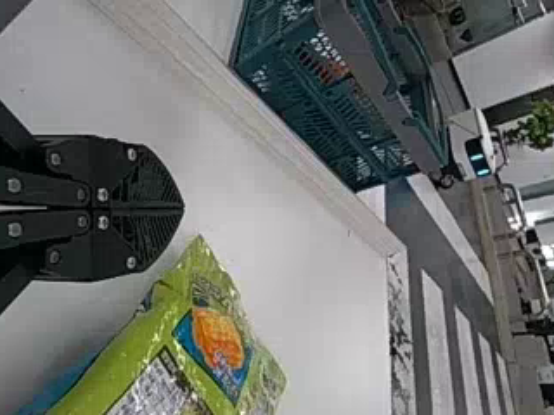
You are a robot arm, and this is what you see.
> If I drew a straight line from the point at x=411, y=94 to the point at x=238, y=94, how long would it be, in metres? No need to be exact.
0.36 metres
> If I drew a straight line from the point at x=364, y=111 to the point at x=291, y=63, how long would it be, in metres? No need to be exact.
0.11 metres
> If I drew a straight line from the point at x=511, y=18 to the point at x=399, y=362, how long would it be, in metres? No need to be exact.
8.91 metres
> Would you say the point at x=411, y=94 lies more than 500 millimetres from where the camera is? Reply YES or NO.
YES
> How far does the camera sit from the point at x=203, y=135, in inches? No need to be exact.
15 inches
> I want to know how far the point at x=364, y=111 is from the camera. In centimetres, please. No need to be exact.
46 centimetres
